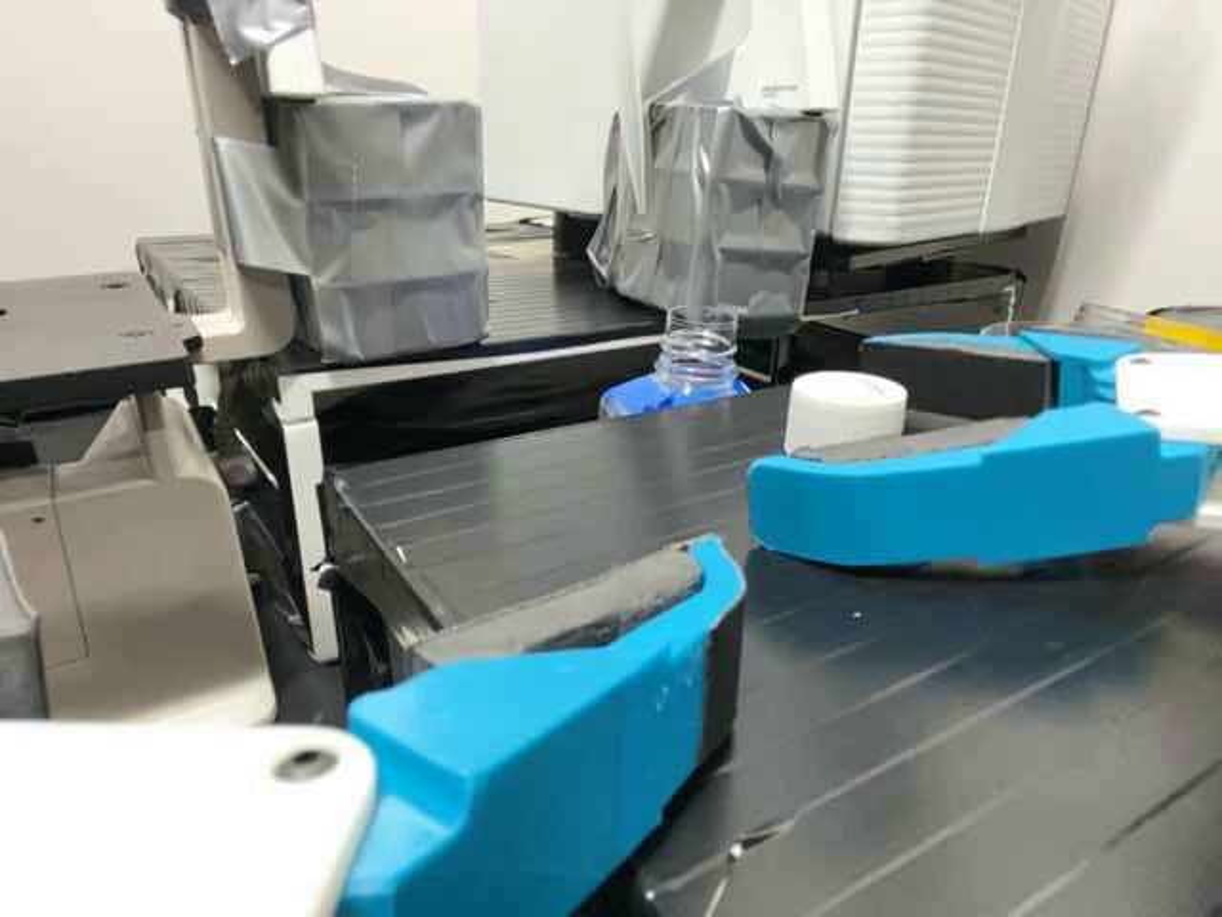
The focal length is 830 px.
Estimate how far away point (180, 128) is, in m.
0.874
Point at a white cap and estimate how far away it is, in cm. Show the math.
Pixel: (837, 409)
Endpoints: (789, 415), (905, 395)
Size in the image = √((905 − 789)² + (415 − 395)²) = 118 px
Real size ≈ 3.8 cm
Depth = focal length × real size / size in the image = 830 × 3.8 / 118 = 26.7 cm
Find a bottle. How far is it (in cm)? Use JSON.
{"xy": [694, 371], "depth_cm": 37.2}
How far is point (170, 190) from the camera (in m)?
0.889
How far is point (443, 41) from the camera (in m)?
0.976
